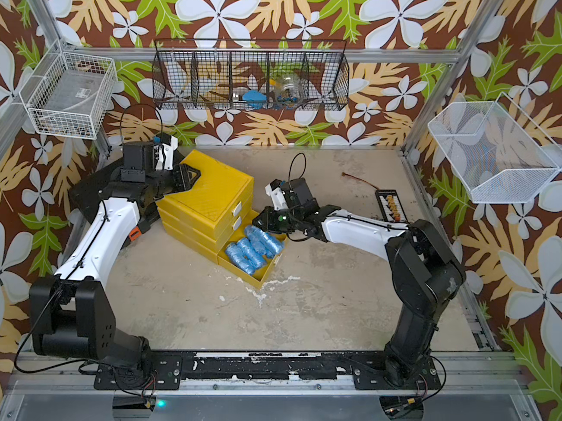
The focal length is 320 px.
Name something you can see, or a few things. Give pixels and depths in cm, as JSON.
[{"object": "black wire basket", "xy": [212, 73], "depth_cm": 98.2}, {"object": "black plastic tool case", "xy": [148, 199], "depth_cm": 64.1}, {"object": "white mesh basket", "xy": [473, 135], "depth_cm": 91.3}, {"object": "red black wire", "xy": [343, 174], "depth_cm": 115.4}, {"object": "white wire basket", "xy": [66, 92], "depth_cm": 87.1}, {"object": "black base rail", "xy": [308, 370], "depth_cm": 76.7}]
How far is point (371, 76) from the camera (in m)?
1.03
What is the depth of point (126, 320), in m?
0.84
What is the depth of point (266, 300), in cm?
87.2
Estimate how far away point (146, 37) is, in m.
0.92
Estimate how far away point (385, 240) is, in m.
0.54
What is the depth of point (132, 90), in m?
1.07
